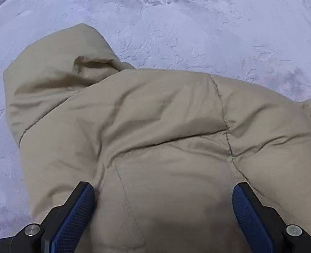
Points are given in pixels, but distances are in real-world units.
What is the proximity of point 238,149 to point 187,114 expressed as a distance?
43 mm

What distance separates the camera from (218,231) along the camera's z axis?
115 millimetres

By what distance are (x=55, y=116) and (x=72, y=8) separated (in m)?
0.238

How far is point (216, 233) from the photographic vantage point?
0.377 ft

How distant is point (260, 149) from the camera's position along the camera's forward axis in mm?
147

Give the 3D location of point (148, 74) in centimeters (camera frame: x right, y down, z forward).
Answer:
(-0.5, -3.9, 16.3)

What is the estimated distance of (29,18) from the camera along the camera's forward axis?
0.962 ft

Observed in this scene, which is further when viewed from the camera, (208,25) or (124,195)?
(208,25)

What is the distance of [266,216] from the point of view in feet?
0.269

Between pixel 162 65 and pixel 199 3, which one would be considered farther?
pixel 199 3

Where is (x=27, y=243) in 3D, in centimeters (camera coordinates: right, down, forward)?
(-4.8, 4.3, 6.5)

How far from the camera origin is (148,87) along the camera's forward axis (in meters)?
0.157

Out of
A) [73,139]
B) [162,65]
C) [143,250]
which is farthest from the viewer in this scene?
[162,65]

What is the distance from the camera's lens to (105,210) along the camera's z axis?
119mm

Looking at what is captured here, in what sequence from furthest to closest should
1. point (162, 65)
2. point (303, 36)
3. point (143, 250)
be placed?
point (303, 36)
point (162, 65)
point (143, 250)

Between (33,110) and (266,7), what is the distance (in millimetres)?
373

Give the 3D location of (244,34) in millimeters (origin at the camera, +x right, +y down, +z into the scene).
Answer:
(125, -130, 279)

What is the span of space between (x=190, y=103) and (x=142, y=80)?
0.039 metres

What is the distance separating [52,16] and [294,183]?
0.372m

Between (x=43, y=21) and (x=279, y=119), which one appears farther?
(x=43, y=21)

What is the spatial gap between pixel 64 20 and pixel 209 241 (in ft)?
1.082

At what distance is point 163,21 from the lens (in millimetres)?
287

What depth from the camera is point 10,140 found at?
0.225 m
